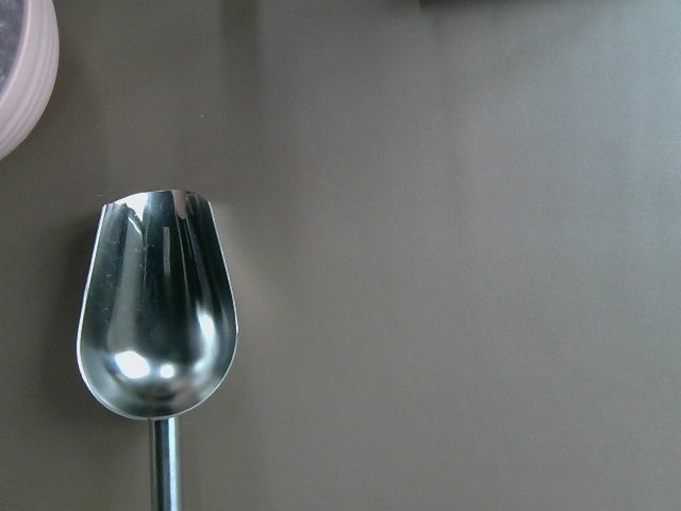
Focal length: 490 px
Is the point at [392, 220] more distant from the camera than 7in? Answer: yep
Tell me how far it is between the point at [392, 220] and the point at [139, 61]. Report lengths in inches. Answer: approx. 8.3in
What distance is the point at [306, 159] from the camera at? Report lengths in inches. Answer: approx. 13.9in
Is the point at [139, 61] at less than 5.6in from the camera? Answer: nope
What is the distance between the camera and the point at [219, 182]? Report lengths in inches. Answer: approx. 13.8in
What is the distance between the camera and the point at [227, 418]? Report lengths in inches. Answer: approx. 13.8in
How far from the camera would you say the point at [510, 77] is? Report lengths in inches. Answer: approx. 14.4in
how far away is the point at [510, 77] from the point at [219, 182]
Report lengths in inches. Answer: approx. 8.9in
